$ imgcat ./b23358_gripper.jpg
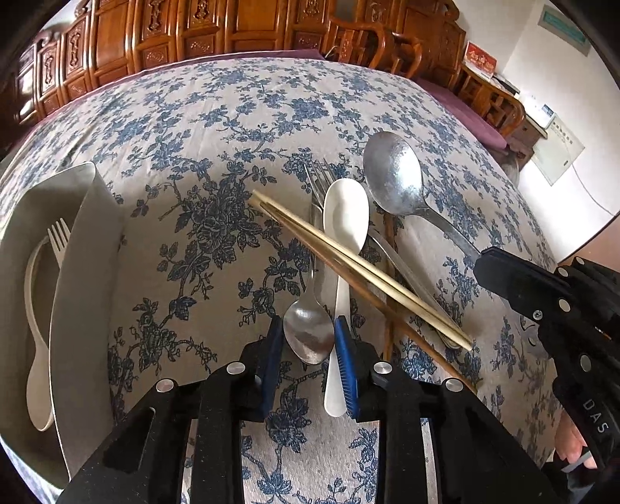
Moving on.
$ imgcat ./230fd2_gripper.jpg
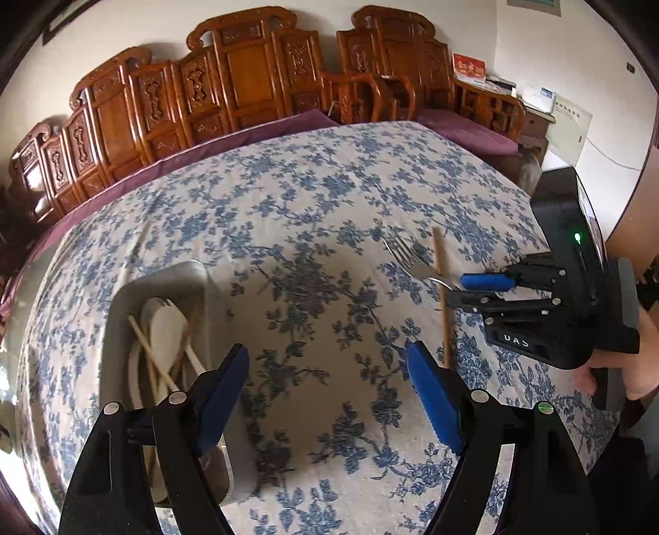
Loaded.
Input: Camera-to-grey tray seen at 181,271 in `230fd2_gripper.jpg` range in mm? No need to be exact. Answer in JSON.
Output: {"estimate_mm": 219}
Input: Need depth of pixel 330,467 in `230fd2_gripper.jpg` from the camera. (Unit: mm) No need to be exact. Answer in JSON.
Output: {"estimate_mm": 150}
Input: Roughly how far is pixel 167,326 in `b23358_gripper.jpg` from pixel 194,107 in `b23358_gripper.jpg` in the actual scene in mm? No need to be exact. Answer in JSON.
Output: {"estimate_mm": 271}
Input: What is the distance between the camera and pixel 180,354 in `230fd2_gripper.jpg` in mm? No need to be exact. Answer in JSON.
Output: {"estimate_mm": 202}
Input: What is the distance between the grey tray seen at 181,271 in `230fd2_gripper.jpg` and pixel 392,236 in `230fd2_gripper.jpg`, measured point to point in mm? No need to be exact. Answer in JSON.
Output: {"estimate_mm": 238}
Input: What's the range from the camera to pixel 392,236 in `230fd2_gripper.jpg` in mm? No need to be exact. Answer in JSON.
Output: {"estimate_mm": 296}
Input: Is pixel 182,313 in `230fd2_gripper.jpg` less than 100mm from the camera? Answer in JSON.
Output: {"estimate": false}
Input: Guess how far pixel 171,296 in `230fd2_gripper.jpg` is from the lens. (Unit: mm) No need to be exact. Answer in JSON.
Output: {"estimate_mm": 234}
